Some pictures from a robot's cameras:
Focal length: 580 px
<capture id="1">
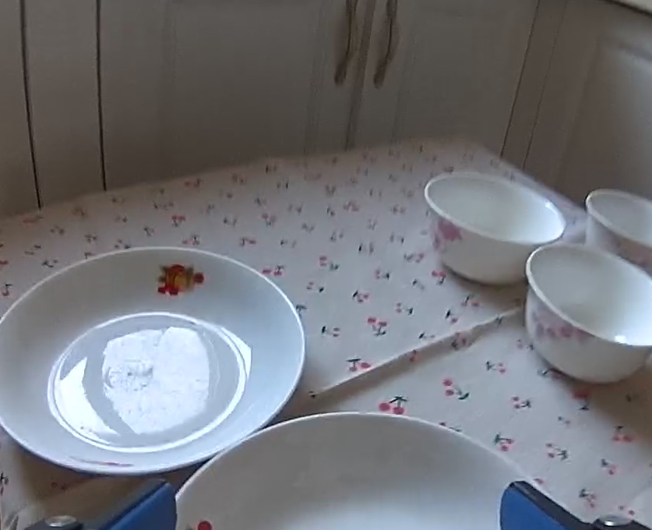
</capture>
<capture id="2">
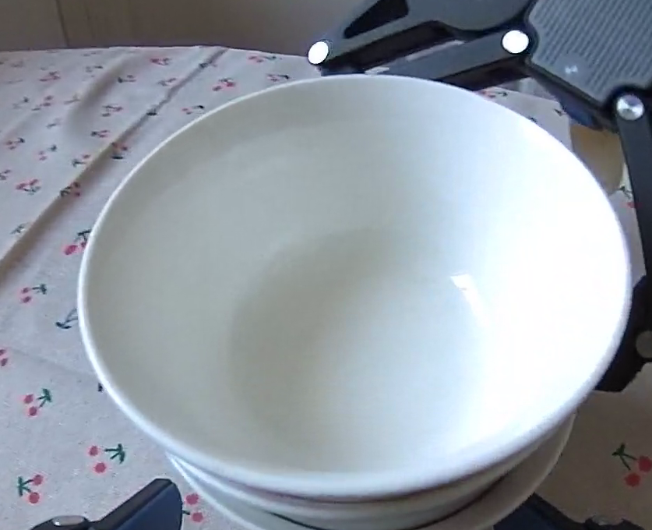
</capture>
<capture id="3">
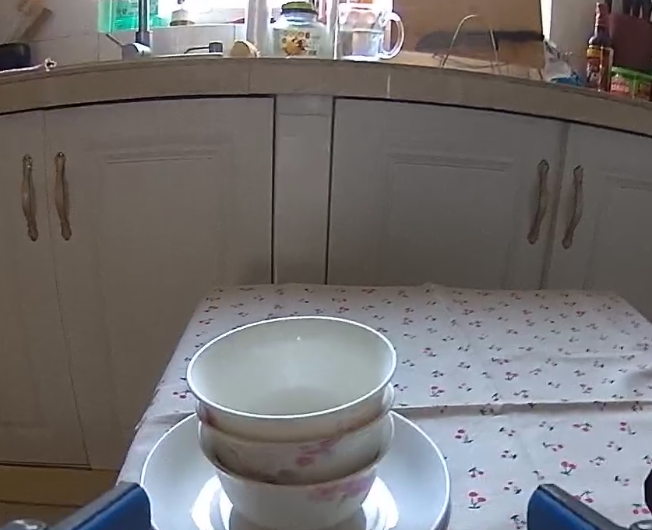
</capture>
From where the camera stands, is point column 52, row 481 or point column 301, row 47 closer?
point column 52, row 481

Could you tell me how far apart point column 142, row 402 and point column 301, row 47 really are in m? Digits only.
0.790

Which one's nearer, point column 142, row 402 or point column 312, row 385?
point column 312, row 385

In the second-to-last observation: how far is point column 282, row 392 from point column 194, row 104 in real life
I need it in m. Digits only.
0.248

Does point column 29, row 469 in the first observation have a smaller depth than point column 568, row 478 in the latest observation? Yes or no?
yes

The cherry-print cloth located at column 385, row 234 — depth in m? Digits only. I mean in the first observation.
0.483

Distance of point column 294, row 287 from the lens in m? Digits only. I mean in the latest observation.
0.726

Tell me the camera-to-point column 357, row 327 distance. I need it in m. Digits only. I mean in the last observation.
0.331

